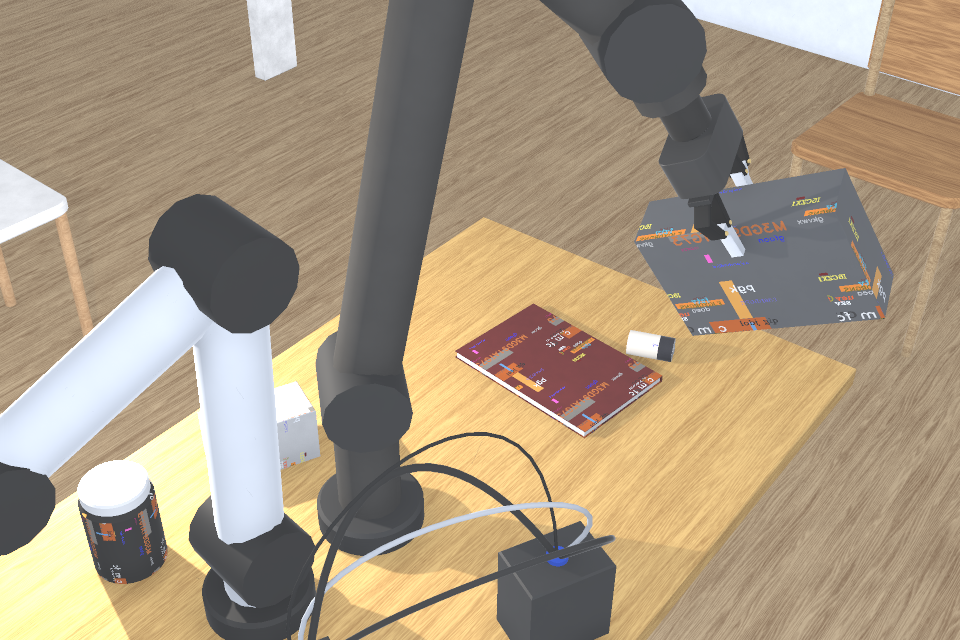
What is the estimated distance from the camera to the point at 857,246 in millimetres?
1120

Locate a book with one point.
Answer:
[559, 369]

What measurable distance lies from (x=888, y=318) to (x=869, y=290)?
2.031 m

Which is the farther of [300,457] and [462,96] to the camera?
[462,96]

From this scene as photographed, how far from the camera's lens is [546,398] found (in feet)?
4.860

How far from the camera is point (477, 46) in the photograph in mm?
4459

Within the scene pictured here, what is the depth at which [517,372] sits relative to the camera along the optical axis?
1523 millimetres

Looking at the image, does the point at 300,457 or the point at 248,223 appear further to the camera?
the point at 300,457

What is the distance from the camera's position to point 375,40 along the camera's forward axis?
14.757 ft

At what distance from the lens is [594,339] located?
1.582 metres

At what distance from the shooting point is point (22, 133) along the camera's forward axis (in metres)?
3.855

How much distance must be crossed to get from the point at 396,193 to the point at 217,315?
8.04 inches

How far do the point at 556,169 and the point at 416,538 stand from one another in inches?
98.82

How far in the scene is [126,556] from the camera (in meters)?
1.215

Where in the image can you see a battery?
[650,346]

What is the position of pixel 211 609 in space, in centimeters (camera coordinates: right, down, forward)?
(-27.2, 29.3, 117.6)

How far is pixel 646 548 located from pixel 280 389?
46.9 centimetres

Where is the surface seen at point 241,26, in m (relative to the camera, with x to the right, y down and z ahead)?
(-0.945, -1.163, 4.600)

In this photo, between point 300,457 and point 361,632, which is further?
point 300,457
